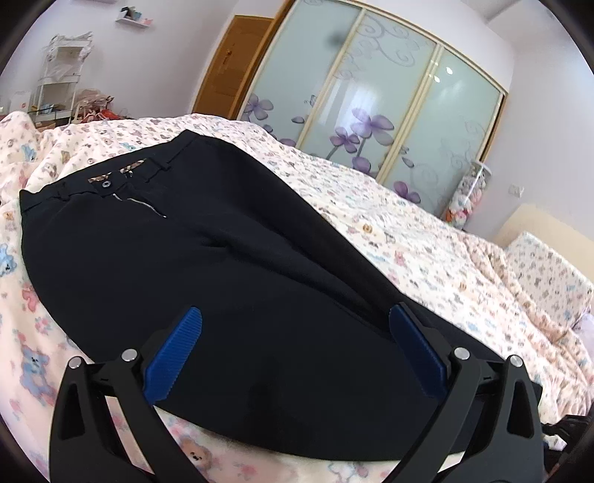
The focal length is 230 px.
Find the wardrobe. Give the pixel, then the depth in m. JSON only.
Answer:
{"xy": [375, 97], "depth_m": 1.716}

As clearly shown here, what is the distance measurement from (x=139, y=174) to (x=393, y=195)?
1.09 m

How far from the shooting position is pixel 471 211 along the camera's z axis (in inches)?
64.15

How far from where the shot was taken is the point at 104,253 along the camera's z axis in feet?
0.51

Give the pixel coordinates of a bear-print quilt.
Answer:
(427, 230)

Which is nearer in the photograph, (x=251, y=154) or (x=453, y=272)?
(x=453, y=272)

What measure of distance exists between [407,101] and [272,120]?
134.8 centimetres

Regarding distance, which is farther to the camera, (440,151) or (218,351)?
(440,151)

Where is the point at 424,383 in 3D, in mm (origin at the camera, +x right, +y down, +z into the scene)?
(50, 54, 65)

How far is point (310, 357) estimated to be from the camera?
0.563 feet

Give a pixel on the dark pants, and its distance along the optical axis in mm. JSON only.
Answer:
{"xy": [193, 260], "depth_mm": 205}

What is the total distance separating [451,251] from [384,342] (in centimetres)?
78.3

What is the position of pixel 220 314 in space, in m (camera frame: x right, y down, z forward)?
(-0.061, 0.058, 0.171)

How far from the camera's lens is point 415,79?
1.53m

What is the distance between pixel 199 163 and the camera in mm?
400

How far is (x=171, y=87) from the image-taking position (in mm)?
2033

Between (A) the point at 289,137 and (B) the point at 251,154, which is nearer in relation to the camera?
(B) the point at 251,154

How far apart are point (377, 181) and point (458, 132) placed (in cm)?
105.1

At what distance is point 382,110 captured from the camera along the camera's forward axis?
5.748 feet

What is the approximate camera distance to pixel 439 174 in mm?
1850
